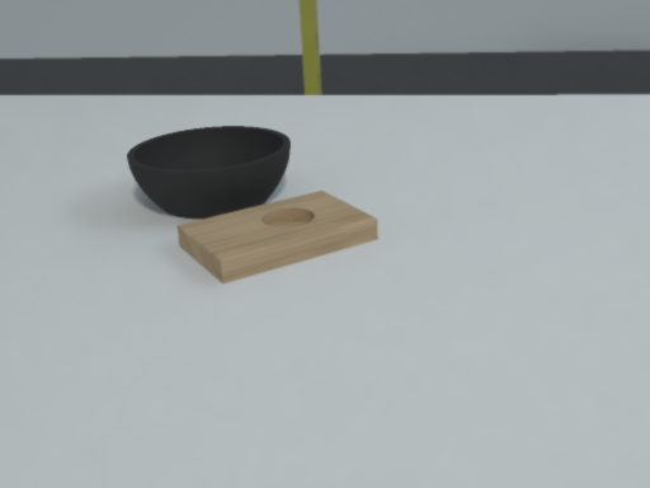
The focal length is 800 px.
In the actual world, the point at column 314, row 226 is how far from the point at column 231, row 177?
47 mm.
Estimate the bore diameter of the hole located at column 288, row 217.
21 mm.
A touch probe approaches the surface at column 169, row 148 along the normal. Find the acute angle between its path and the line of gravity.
77°.
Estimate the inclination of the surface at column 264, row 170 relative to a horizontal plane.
79°.
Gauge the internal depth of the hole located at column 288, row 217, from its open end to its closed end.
6 mm.
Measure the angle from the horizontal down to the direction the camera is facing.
23°.
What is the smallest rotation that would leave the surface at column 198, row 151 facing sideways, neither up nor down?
21°.
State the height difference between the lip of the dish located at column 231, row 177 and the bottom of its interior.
23 mm.
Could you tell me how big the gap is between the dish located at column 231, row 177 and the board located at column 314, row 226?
10 mm.
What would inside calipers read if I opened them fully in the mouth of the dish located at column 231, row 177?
67 mm.
